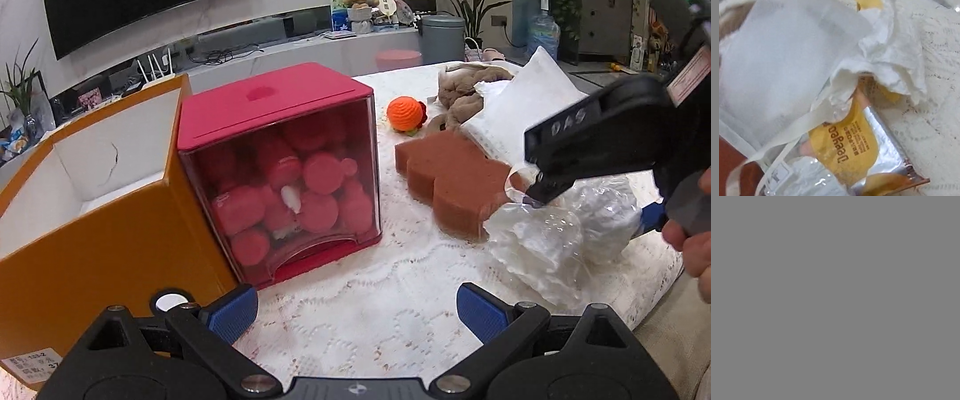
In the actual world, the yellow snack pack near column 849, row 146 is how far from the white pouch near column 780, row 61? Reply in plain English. About 3.6 inches.
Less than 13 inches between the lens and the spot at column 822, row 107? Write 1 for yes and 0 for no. 1
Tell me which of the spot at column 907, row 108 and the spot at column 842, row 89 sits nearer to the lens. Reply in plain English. The spot at column 842, row 89.
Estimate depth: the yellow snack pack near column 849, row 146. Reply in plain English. Depth: 7.0 inches.
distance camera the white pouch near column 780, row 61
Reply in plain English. The white pouch near column 780, row 61 sits about 8.0 inches away.
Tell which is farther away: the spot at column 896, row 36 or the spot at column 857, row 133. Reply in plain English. The spot at column 896, row 36 is deeper.
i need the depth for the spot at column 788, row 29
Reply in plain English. Looks like 7.7 inches.
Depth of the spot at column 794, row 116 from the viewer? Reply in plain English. 7.6 inches from the camera.
